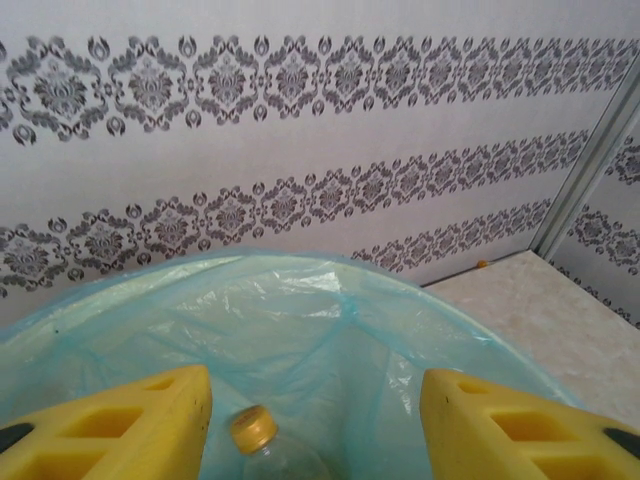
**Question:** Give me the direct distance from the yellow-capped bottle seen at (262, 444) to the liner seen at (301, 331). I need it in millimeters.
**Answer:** Measured point to point, the yellow-capped bottle seen at (262, 444) and the liner seen at (301, 331) are 91 mm apart.

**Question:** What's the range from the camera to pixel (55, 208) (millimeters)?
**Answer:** The z-distance from the camera to pixel (55, 208) is 315 mm.

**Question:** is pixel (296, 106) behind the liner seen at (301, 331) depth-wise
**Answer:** Yes.

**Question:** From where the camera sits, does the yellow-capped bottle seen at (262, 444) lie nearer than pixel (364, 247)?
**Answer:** Yes.

